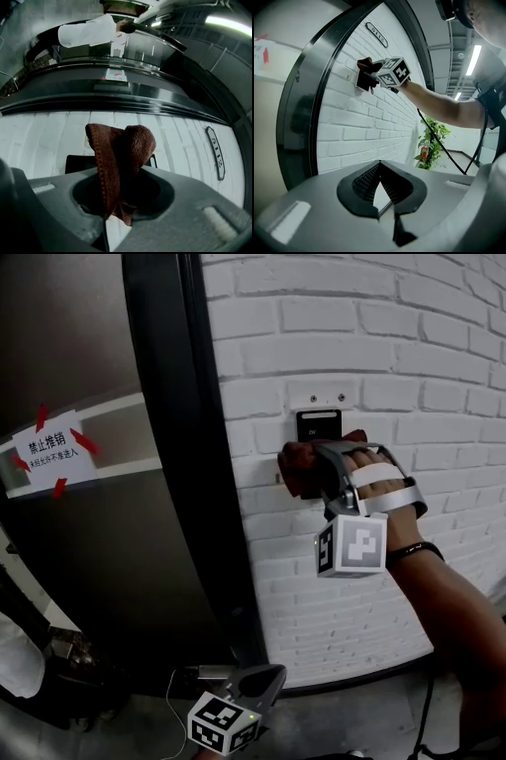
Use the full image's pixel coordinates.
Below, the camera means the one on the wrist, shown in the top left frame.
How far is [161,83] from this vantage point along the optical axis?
84.1 centimetres

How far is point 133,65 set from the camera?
82.3 centimetres

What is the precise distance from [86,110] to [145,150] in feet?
0.564

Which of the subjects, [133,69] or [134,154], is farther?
[133,69]

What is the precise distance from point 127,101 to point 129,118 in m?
0.044

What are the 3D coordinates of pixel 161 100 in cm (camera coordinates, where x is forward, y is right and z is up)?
(20.0, 10.5, 7.5)

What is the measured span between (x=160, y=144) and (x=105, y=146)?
150 mm

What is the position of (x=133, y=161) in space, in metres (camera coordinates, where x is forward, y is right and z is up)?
(0.071, 0.008, -0.036)

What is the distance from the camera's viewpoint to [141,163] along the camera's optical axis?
74mm

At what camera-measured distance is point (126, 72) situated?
80.6cm

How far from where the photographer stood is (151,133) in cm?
8.3

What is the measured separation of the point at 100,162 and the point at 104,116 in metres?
0.137

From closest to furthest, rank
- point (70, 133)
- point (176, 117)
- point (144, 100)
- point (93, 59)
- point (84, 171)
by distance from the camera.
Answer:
point (84, 171) < point (70, 133) < point (144, 100) < point (176, 117) < point (93, 59)

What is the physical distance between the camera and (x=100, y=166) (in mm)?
61

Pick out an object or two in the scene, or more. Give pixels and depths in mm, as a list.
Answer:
- cloth [121,155]: 79 mm

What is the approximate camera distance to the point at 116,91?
177 mm

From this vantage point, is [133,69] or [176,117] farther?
[133,69]

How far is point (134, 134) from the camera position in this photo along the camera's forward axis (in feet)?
0.255
